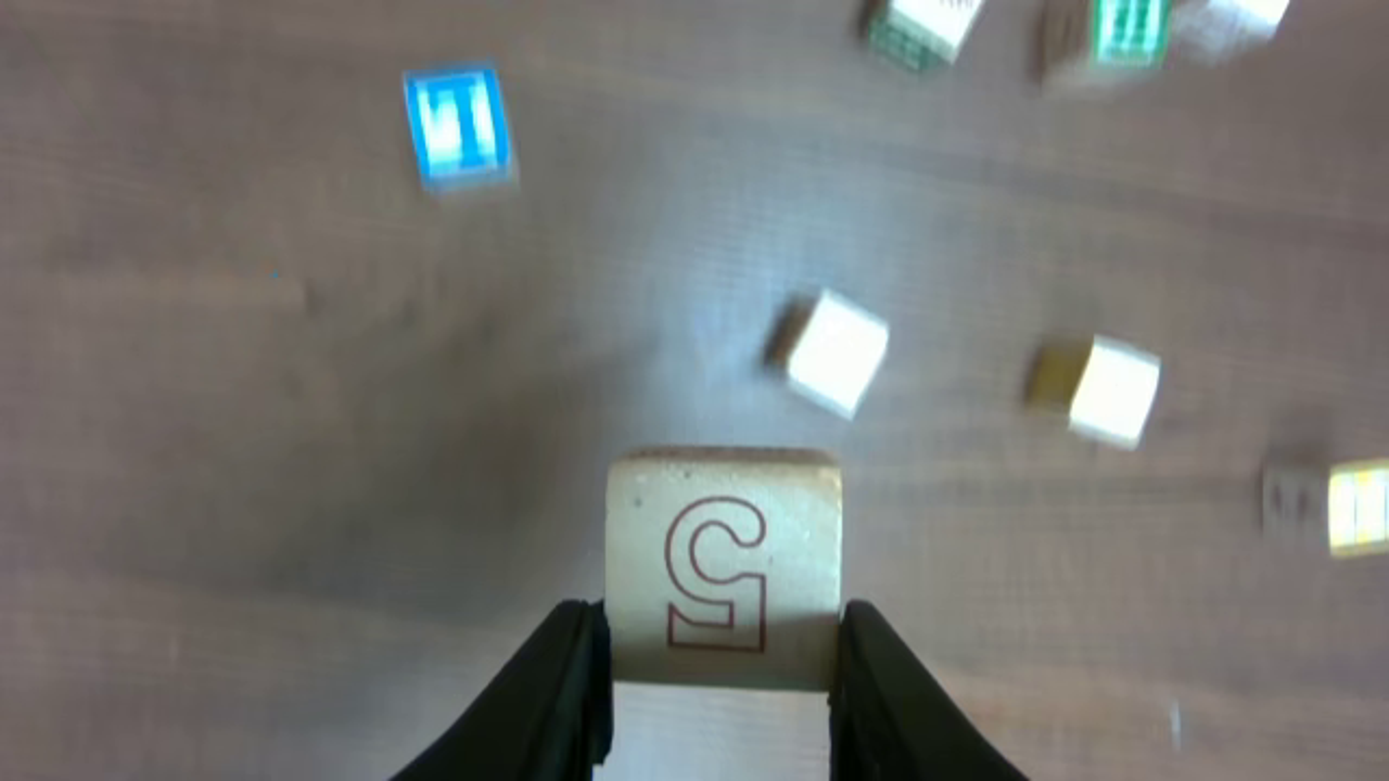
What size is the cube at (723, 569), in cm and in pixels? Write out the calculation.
Physical size ≈ 3.0 cm
Edge pixels: (723, 450), (723, 686)
Apparent size = 686 - 450 = 236 px
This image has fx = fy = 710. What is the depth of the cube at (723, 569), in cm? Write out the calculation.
Depth = focal length * physical size / apparent size = 710 * 3.0 / 236 = 9.0 cm
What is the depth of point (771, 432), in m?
0.287
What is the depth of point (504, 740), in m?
0.061
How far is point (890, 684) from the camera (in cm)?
7.0
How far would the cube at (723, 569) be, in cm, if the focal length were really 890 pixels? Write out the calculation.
Depth = focal length * physical size / apparent size = 890 * 3.0 / 236 = 11.3 cm
